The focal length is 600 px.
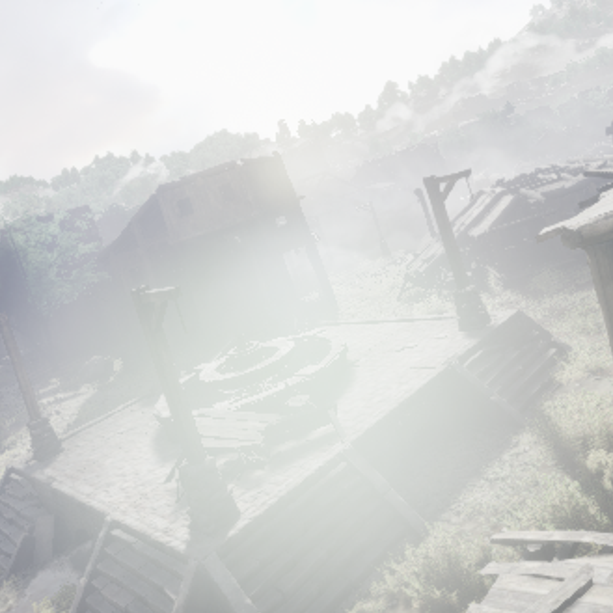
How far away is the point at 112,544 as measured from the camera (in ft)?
45.2

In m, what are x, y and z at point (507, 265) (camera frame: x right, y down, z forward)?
(9.22, -2.04, 27.52)

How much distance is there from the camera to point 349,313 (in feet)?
106

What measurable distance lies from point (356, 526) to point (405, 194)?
68.7 meters

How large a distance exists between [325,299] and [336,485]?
24.9m

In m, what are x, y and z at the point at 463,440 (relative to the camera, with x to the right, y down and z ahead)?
(3.88, 3.19, 15.63)

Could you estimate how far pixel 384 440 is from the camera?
47.0 ft

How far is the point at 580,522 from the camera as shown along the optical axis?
37.7ft

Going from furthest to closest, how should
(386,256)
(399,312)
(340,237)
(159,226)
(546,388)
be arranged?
1. (340,237)
2. (386,256)
3. (159,226)
4. (399,312)
5. (546,388)

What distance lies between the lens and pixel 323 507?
12486 mm

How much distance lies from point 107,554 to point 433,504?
7.08m

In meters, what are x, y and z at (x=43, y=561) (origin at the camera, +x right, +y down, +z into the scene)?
(-6.87, 6.48, 16.77)

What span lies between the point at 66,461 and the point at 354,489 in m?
10.3

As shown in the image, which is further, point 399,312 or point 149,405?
point 399,312

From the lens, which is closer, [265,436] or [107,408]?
[265,436]

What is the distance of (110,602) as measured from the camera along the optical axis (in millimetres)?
12853

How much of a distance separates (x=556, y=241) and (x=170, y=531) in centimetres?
2158

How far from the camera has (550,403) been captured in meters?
15.6

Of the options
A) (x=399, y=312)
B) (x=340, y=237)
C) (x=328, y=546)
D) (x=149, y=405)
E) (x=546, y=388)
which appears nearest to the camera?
(x=328, y=546)

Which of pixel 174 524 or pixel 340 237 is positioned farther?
pixel 340 237

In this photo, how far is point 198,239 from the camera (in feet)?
106

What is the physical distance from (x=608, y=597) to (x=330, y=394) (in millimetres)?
9990

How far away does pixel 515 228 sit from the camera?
29966 mm
